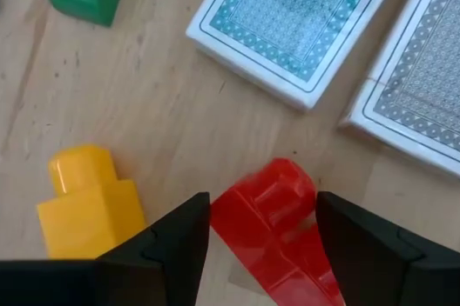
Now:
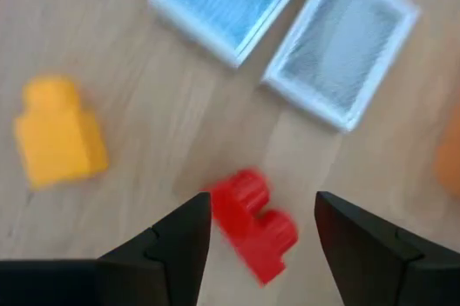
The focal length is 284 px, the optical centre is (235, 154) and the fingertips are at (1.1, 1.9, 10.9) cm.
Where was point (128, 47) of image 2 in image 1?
[170, 89]
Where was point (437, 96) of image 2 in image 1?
out of view
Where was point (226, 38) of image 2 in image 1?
[291, 72]
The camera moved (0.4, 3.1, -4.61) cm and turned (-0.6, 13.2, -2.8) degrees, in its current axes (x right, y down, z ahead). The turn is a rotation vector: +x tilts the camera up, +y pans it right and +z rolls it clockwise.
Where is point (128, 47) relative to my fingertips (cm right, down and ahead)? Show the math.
In image 1: (170, 89)
Lens distortion: small
Without the rotation = (170, 89) rotated by (0.6, -13.2, 2.8) degrees = (99, 75)
Shift in x = 99 − 128 = -29 px
Pixels from centre = 99 − 235 = -136 px
Depth = (focal length × move right − pixels from centre × move ahead) / shift = (284 × 0.4 − (-136) × (-4.61)) / (-29) = (113.6 − 626.96) / (-29) = -513.36 / (-29) = 17.7 cm
Right of the camera = (x − centre x) × depth / focal length = (128 − 235) × 17.7 / 284 = -6.7 cm
Down from the camera = (y − centre y) × depth / focal length = (47 − 154) × 17.7 / 284 = -6.7 cm
From the fingertips = (right, down, depth) − fingertips = (-6.7, -6.7, 17.7) − (1.1, 1.9, 10.9) = (-7.8, -8.6, 6.8) cm
If I closed now, would that point be between the fingertips? no
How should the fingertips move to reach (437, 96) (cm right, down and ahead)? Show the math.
In image 1: out of view, so can't triangulate
Depth by eye ≈ 20.7 cm
Right of the camera ≈ 15.0 cm
Down from the camera ≈ -4.4 cm
From the fingertips = (right, down, depth) − fingertips = (15.0, -4.4, 20.7) − (1.1, 1.9, 10.9) = (13.9, -6.3, 9.8) cm
If I closed now, would that point be between the fingertips? no
